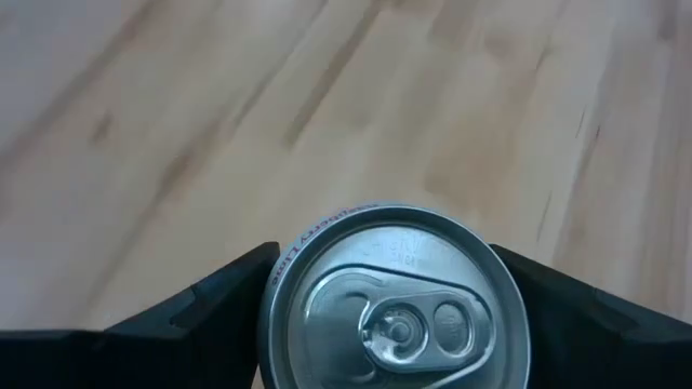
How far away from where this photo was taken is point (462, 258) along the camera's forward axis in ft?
0.28

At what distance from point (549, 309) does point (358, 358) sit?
42 millimetres

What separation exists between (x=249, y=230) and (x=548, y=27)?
28.4cm

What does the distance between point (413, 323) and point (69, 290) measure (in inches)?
8.66

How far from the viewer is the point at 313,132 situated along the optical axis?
244 mm

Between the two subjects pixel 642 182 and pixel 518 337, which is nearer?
pixel 518 337

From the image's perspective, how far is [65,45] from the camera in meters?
0.27

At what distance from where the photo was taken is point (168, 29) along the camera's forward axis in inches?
10.98

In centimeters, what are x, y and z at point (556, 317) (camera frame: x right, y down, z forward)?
(4.3, 2.5, 7.3)

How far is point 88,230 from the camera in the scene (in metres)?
0.22

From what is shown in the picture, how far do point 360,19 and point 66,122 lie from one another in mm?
232

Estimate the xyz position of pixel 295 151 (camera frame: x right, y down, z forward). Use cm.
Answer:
(-3.6, -3.1, 23.8)

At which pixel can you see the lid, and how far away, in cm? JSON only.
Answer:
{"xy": [395, 308], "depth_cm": 8.0}

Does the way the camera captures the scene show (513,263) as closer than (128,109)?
Yes

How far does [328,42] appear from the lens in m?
0.27

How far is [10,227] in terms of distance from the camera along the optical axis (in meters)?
0.22

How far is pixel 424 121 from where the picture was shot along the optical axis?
0.25 metres

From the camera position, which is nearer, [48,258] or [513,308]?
[513,308]
